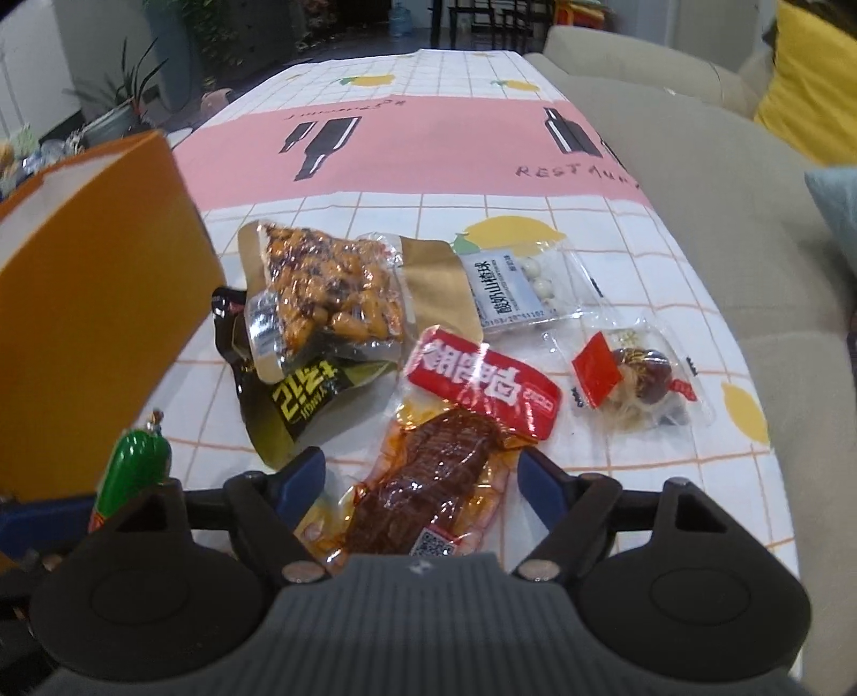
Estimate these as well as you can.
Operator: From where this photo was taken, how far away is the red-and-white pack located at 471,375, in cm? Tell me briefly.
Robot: Depth: 16cm.
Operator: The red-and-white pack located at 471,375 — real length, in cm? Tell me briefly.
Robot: Roughly 7cm at its longest.
